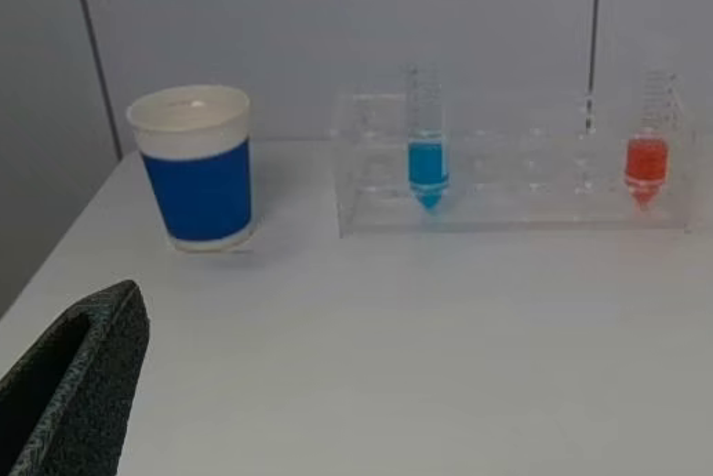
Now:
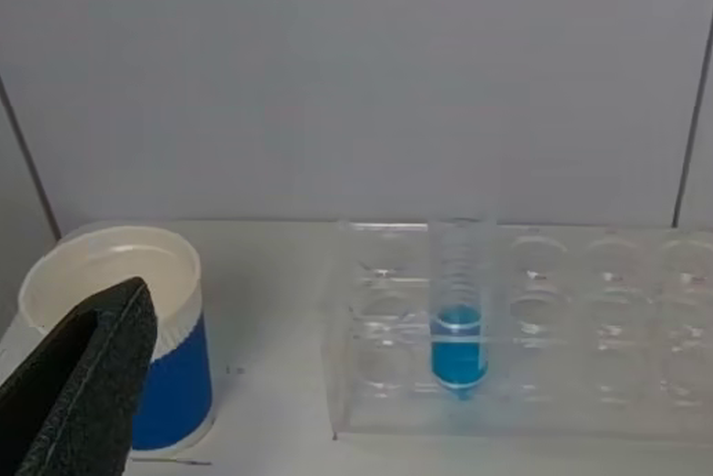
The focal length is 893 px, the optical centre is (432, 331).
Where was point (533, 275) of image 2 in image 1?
[483, 137]
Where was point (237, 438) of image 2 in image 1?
[268, 238]
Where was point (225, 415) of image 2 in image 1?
[261, 231]
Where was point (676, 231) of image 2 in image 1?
[592, 116]
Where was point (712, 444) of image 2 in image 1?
[617, 223]
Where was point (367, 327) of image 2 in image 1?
[362, 164]
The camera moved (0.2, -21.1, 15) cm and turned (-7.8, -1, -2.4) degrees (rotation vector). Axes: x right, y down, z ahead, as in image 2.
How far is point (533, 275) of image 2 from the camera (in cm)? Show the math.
In image 1: (483, 137)
Lens distortion: small
With the camera's turn undone = (483, 137) rotated by (7.8, 1, 2.4) degrees = (512, 7)
Shift in y = 7 - 275 = -268 px
Pixels from centre = 7 - 331 = -324 px
Depth = (focal length * move down - pixels from centre * move ahead) / shift = (893 * (-21.1) - (-324) * 15) / (-268) = (-18842.3 - (-4860)) / (-268) = -13982.3 / (-268) = 52.2 cm
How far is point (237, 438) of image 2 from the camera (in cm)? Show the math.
In image 1: (268, 238)
Lens distortion: small
With the camera's turn undone = (268, 238) rotated by (7.8, 1, 2.4) degrees = (287, 106)
Shift in y = 106 - 438 = -332 px
Pixels from centre = 106 - 331 = -225 px
Depth = (focal length * move down - pixels from centre * move ahead) / shift = (893 * (-21.1) - (-225) * 15) / (-332) = (-18842.3 - (-3375)) / (-332) = -15467.3 / (-332) = 46.6 cm
